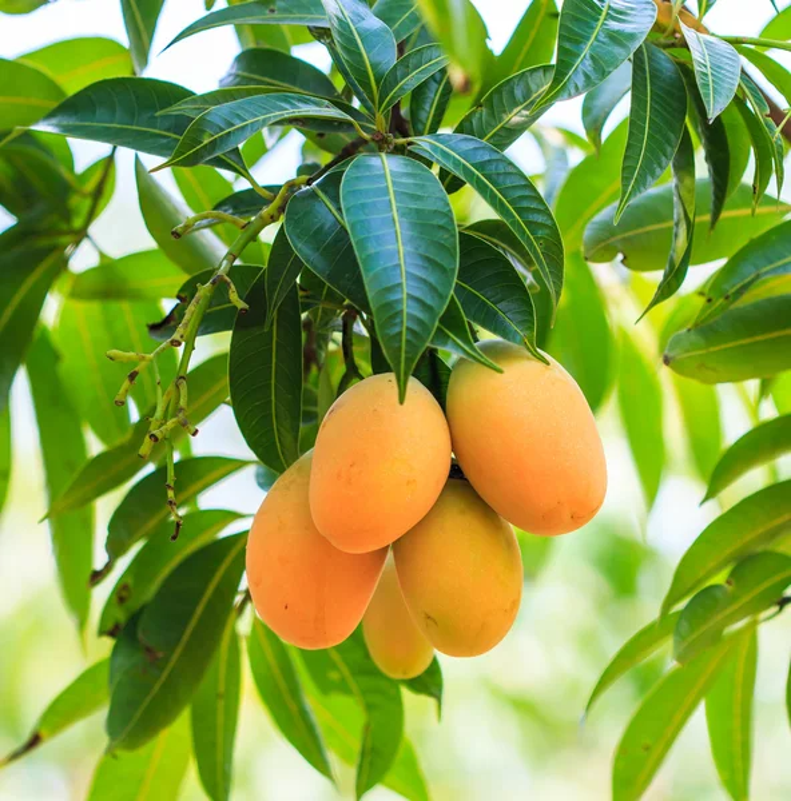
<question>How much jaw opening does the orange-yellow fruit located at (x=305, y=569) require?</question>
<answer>about 2.1 inches</answer>
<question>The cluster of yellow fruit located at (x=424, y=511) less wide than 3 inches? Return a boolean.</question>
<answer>false</answer>
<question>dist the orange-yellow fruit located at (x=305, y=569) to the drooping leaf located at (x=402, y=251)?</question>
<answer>about 5.6 inches</answer>
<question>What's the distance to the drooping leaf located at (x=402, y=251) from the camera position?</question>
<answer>about 18.6 inches</answer>
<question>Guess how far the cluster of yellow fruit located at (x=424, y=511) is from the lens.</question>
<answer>about 20.8 inches</answer>
